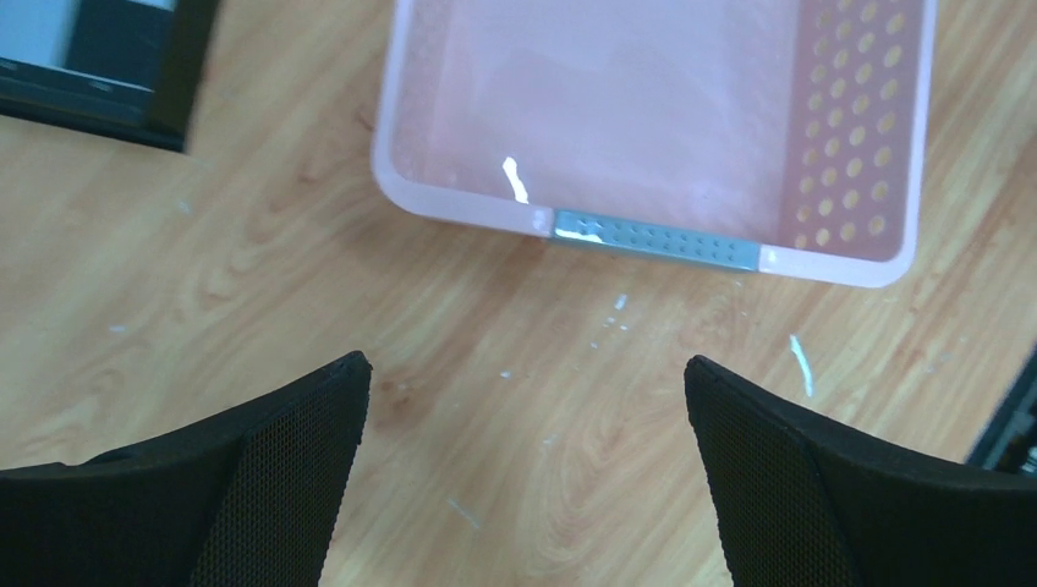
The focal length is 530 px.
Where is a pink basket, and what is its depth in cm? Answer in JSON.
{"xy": [681, 131], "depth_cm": 28.4}
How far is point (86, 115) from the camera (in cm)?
21.4
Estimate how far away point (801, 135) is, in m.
0.28
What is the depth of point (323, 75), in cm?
26.2
